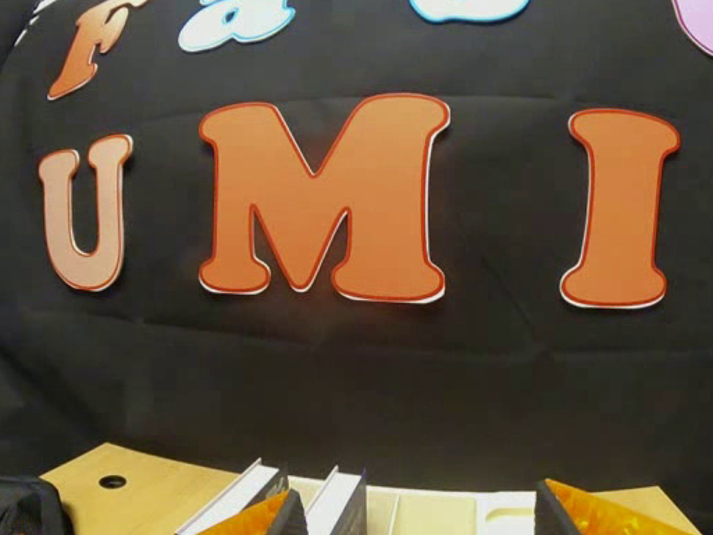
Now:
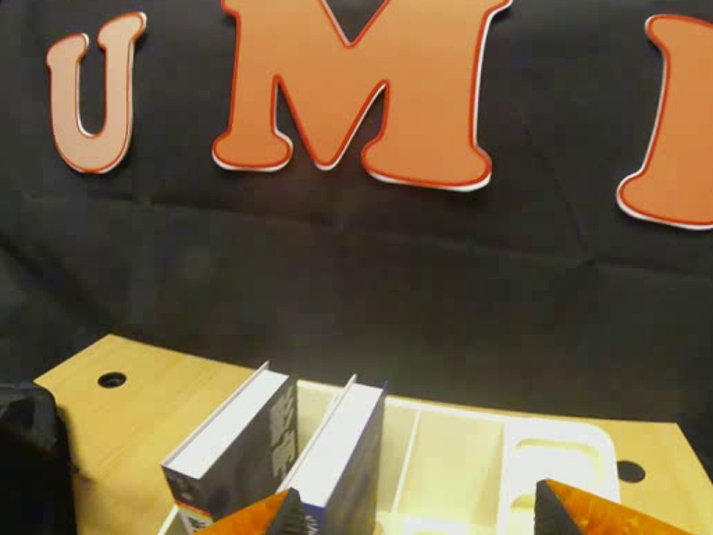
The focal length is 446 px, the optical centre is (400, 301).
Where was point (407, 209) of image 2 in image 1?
[375, 323]
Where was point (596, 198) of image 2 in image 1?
[542, 294]
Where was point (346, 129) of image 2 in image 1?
[316, 254]
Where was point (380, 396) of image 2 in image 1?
[360, 481]
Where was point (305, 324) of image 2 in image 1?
[290, 433]
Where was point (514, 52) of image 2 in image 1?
[456, 166]
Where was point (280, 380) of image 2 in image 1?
[271, 472]
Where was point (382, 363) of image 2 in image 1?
[367, 462]
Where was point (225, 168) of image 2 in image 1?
[211, 292]
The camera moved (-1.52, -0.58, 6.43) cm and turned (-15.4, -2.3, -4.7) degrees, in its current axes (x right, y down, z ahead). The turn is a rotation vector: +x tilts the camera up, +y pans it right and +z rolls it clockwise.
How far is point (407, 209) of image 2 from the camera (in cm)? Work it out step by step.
Same point in image 1: (375, 323)
Lens distortion: too large to triangulate
Depth ~ 53.6 cm
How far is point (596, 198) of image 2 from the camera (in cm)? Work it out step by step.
Same point in image 1: (542, 294)
Lens distortion: too large to triangulate
Depth ~ 48.2 cm
